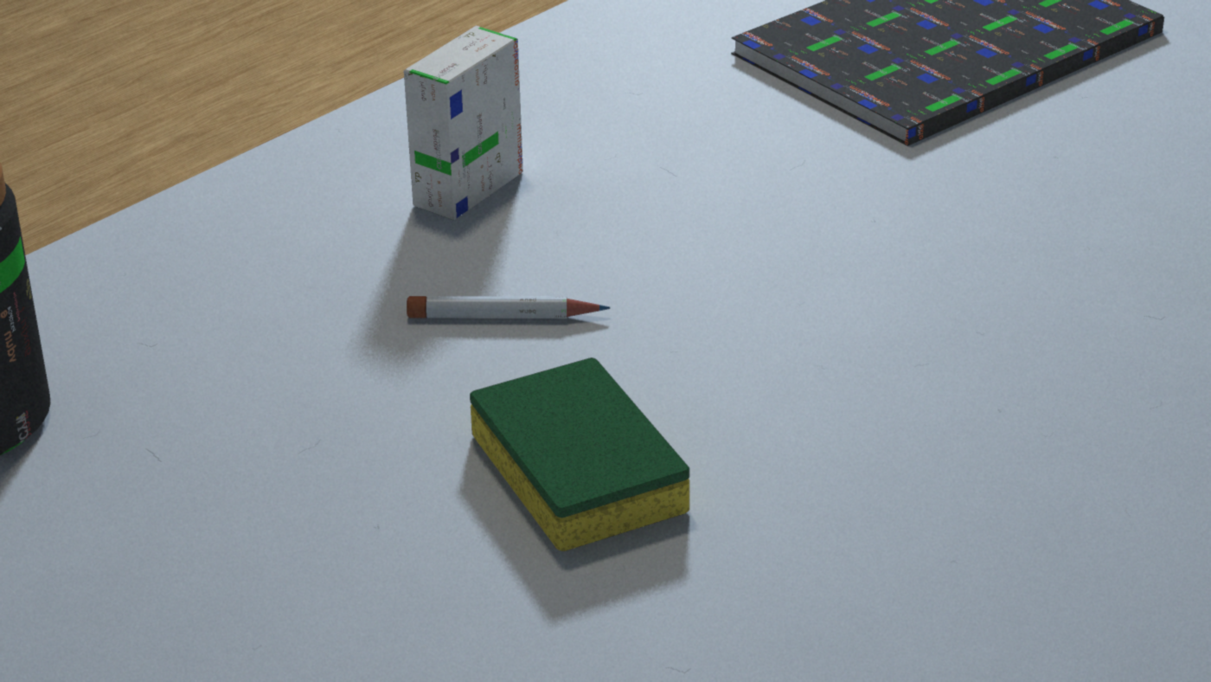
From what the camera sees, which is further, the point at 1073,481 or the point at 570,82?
the point at 570,82

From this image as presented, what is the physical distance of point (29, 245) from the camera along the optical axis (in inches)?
119.78

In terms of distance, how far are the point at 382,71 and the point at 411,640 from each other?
8.008 ft

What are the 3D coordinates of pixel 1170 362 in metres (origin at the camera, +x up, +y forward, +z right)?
(-0.011, 1.222, 0.289)

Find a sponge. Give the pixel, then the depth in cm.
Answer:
[579, 453], 112.0 cm

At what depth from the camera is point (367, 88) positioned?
3.382 meters

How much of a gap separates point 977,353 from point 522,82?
1.281 feet

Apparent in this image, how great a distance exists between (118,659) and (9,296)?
0.195 metres

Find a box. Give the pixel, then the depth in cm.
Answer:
[464,121], 132.6 cm

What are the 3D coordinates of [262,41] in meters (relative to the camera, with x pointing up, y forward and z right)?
(0.439, 3.509, -0.504)

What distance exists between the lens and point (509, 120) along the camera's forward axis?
1.364 metres

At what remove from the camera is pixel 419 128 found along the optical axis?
1330mm

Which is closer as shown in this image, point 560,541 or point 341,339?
point 560,541

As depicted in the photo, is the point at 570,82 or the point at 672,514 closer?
the point at 672,514

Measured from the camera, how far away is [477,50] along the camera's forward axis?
133.2cm

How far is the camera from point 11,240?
1126 millimetres

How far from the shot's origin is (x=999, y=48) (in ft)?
4.891

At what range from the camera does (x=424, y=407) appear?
47.22 inches

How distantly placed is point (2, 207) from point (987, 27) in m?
0.670
